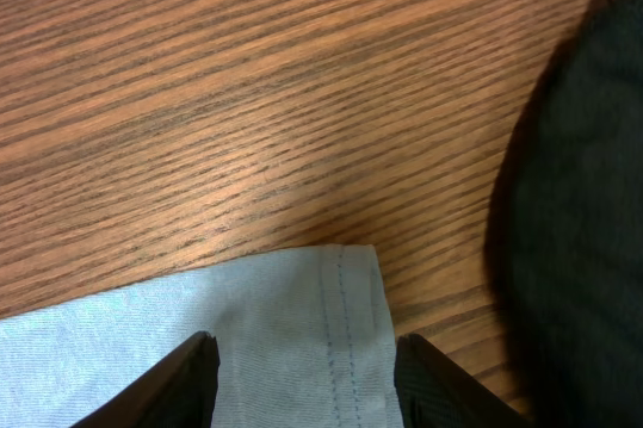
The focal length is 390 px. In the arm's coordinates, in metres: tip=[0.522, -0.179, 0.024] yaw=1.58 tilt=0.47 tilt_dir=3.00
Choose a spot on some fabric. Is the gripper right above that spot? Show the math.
Fabric: at (289, 304)
Where the gripper would land: (299, 325)
Gap right in the picture ~ -0.003 m
Gap up in the picture ~ 0.007 m
Picture right, in the arm's axes = (cos(yaw), sin(yaw)) = (cos(1.58), sin(1.58)) = (-0.009, 1.000)
Picture up, in the arm's axes = (-sin(yaw), cos(yaw)) = (-1.000, -0.009)
Move = gap right * picture right + gap up * picture up = -0.003 * (-0.009, 1.000) + 0.007 * (-1.000, -0.009) = (-0.007, -0.003) m
Target = tip + move = (0.522, -0.179) + (-0.007, -0.003) = (0.515, -0.182) m
Length of the move = sqrt((-0.007)**2 + (-0.003)**2) = 0.008 m
Lined up (within 0.02 m)? 0.008 < 0.02, so yes
